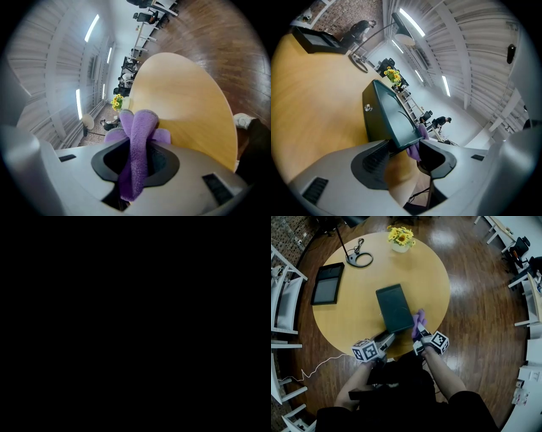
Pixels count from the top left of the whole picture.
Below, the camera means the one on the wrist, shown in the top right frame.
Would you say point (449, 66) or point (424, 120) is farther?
point (424, 120)

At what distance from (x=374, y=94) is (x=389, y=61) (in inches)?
84.43

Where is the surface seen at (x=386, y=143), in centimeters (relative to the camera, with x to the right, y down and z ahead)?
(-2.8, 5.1, 8.0)

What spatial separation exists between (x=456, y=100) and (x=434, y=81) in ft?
6.86

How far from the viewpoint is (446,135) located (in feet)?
8.96

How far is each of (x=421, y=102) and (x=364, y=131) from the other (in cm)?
487.7

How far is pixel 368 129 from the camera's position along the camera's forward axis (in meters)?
0.14

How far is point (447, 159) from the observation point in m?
0.04

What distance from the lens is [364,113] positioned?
0.17m

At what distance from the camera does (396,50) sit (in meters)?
3.61

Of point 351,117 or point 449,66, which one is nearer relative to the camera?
point 351,117

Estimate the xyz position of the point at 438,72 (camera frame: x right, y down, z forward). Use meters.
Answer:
(1.750, -1.878, 3.000)

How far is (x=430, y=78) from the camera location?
4.54 m

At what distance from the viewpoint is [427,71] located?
410.6 centimetres

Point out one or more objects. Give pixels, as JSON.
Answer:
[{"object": "tray", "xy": [392, 113]}]

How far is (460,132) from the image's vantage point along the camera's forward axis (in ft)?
7.78

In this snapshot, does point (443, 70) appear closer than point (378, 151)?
No

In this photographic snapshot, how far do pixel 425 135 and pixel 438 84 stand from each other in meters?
4.95
